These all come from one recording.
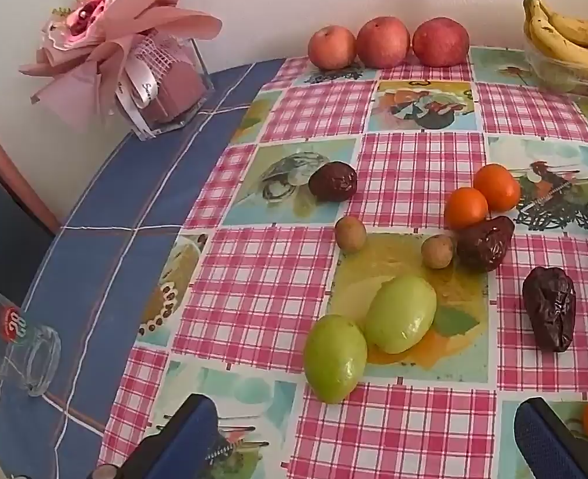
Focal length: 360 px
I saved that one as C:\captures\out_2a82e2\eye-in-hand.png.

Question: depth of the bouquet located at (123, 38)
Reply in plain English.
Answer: The camera sees the bouquet located at (123, 38) at a depth of 327 mm.

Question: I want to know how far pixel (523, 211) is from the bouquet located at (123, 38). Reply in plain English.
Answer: As the crow flies, pixel (523, 211) to the bouquet located at (123, 38) is 441 mm.

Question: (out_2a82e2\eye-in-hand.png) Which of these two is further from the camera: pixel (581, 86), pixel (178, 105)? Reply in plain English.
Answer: Between pixel (581, 86) and pixel (178, 105), the greater distance from the camera belongs to pixel (178, 105).

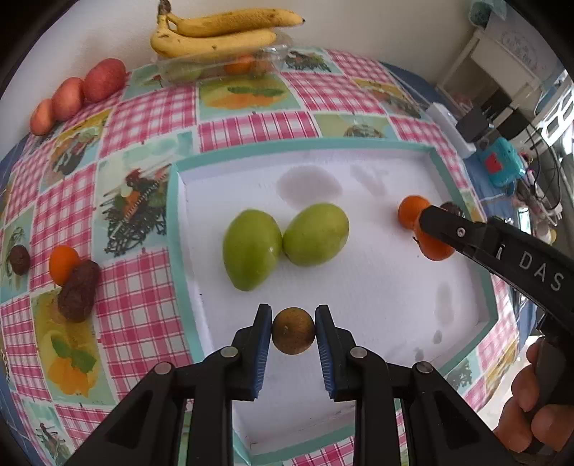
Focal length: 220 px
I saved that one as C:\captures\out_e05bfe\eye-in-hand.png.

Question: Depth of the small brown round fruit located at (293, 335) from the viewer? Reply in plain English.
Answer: In this image, the depth of the small brown round fruit located at (293, 335) is roughly 102 mm.

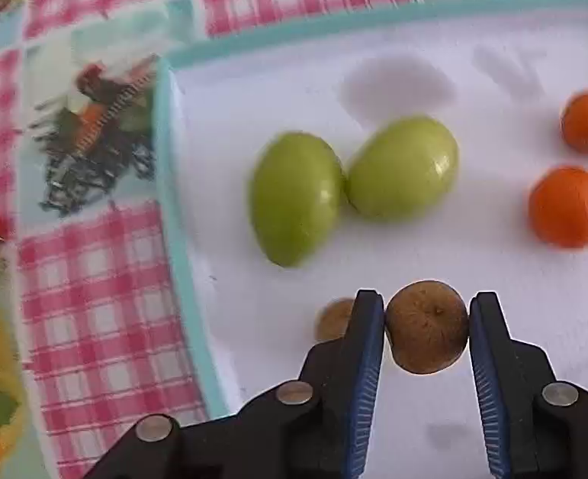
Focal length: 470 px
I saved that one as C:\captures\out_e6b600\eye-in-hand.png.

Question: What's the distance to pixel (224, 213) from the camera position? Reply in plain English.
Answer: The z-distance from the camera to pixel (224, 213) is 210 mm.

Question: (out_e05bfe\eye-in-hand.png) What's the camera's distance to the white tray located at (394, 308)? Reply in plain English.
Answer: The white tray located at (394, 308) lies at roughly 172 mm from the camera.

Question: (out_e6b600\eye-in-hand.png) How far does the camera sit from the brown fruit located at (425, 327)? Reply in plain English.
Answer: The z-distance from the camera to the brown fruit located at (425, 327) is 111 mm.

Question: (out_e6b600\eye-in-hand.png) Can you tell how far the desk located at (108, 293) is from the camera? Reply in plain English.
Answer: In camera coordinates, the desk located at (108, 293) has a depth of 206 mm.

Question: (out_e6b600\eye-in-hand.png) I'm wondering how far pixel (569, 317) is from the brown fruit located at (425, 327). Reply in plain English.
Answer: A string stretched from the brown fruit located at (425, 327) to pixel (569, 317) would measure 121 mm.

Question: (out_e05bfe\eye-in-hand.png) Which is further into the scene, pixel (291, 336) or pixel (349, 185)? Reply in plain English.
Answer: Comparing pixel (349, 185) and pixel (291, 336), the more distant object is pixel (349, 185).

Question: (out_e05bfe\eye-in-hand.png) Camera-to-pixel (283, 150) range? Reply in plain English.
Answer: The distance from the camera to pixel (283, 150) is 175 mm.

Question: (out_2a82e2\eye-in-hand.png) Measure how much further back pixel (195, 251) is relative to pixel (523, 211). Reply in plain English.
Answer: The camera's distance to pixel (195, 251) is greater than its distance to pixel (523, 211) by 86 mm.

